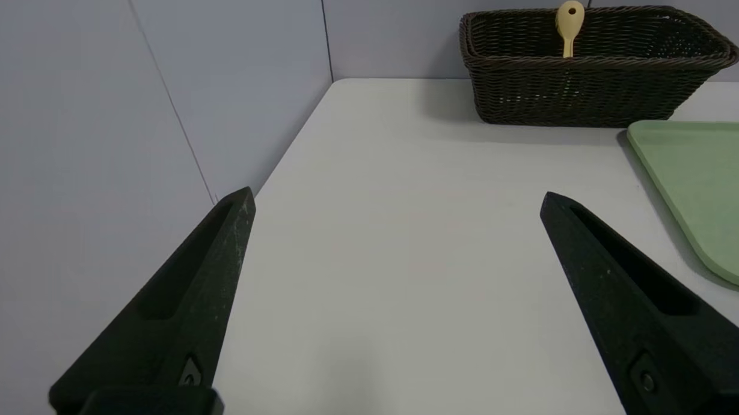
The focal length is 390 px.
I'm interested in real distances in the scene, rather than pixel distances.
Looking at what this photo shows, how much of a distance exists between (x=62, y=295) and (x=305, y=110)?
430mm

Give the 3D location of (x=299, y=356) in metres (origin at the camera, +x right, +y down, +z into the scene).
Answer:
(-0.051, 0.110, 0.283)

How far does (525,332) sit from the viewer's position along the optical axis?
0.932ft

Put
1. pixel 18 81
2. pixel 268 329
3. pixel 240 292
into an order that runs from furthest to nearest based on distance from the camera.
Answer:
pixel 240 292, pixel 268 329, pixel 18 81

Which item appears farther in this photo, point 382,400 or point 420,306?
point 420,306

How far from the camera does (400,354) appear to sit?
27.9 cm

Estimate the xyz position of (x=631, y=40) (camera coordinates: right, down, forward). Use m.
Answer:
(0.379, -0.242, 0.560)

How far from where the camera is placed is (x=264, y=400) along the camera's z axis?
25.9 cm

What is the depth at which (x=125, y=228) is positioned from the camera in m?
0.280

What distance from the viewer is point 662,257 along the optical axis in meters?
0.330

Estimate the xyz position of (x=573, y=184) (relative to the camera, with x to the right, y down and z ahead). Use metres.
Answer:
(0.221, -0.025, 0.418)

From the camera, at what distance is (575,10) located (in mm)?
535

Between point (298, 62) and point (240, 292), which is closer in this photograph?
point (240, 292)

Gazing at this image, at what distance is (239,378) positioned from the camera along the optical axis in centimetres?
27.3

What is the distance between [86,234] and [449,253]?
27.8 centimetres

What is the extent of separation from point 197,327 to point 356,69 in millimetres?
672

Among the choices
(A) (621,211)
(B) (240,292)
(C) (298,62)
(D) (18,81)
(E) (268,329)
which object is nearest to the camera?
(D) (18,81)

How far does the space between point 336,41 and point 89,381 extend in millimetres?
687

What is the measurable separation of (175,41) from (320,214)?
201mm

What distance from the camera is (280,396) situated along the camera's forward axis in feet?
0.855

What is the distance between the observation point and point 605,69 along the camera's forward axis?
43.2cm

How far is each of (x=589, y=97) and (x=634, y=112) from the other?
6.4 cm

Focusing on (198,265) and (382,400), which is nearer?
(198,265)
